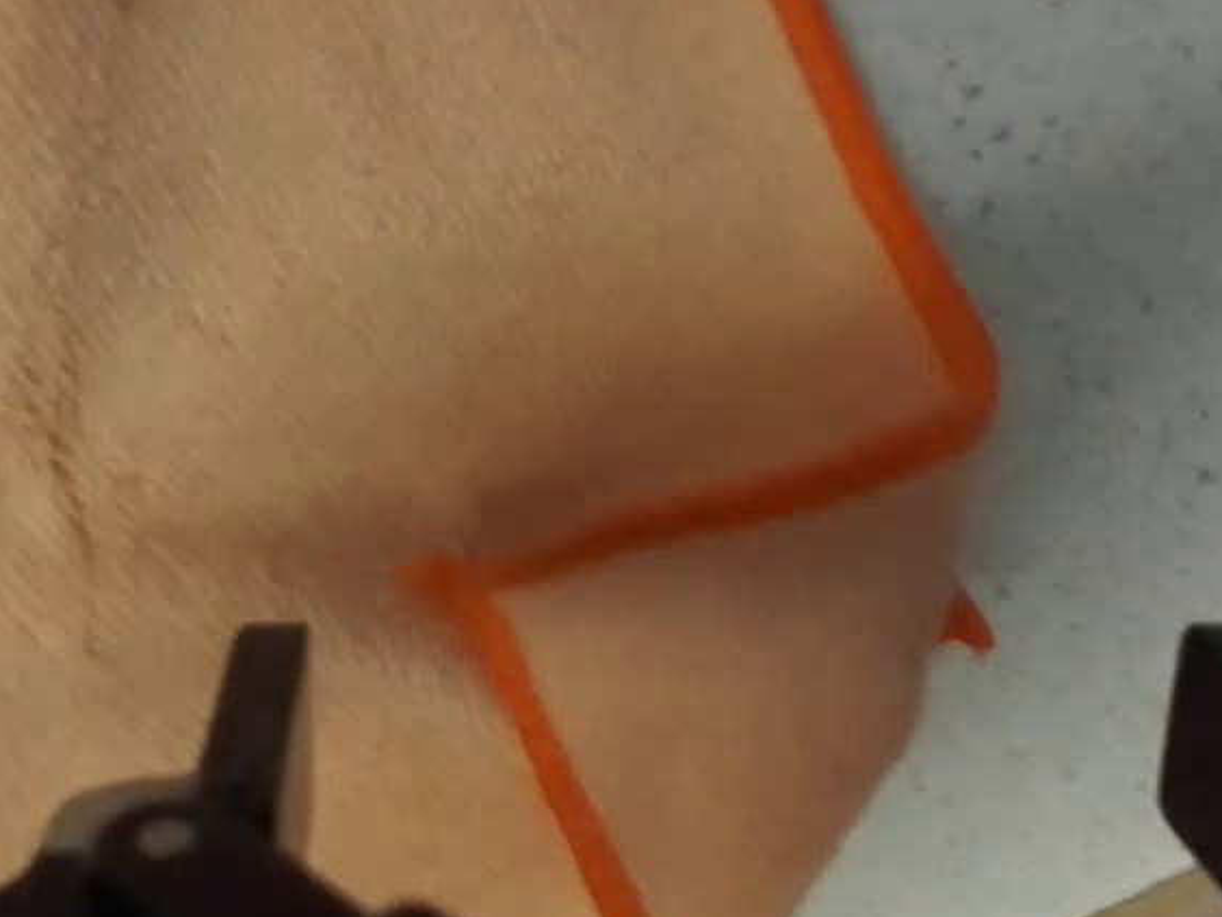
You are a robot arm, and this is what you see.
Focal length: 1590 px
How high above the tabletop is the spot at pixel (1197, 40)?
About 0.000 meters.
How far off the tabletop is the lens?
About 0.191 meters.
